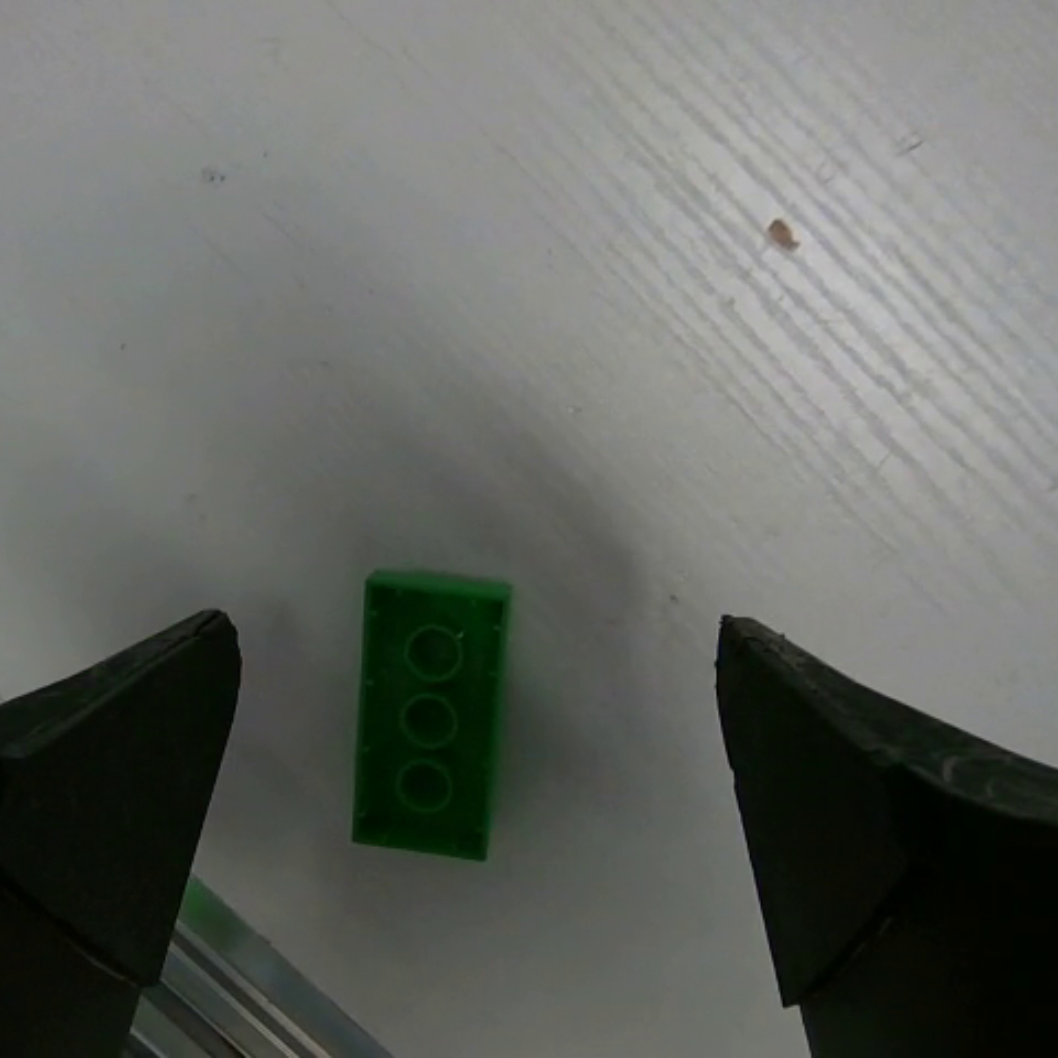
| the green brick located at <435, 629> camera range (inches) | 7.5 |
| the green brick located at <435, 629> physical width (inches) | 1.2 |
